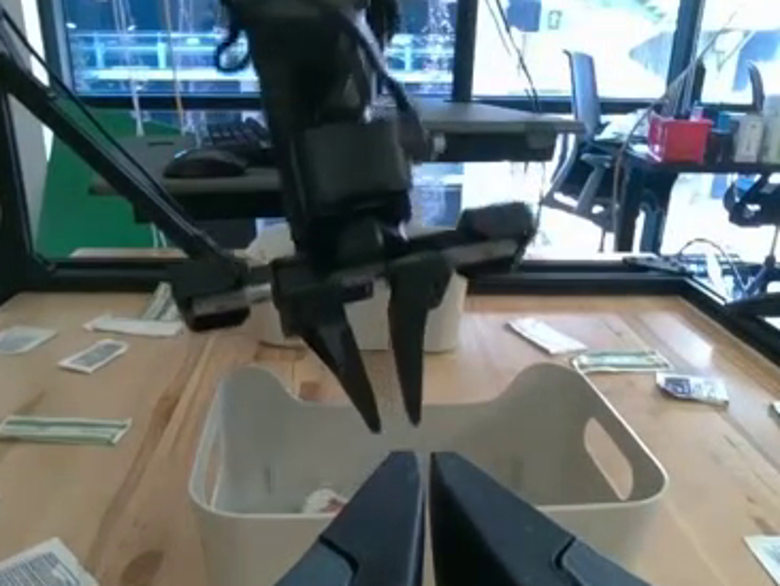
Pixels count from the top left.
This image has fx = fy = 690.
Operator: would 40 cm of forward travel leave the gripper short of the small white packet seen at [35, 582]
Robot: nope
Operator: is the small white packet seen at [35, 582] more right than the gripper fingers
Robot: nope
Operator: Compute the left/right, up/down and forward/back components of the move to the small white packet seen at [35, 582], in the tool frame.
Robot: left: 17.2 cm, down: 16.2 cm, forward: 17.8 cm
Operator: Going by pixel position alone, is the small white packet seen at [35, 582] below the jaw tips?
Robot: yep
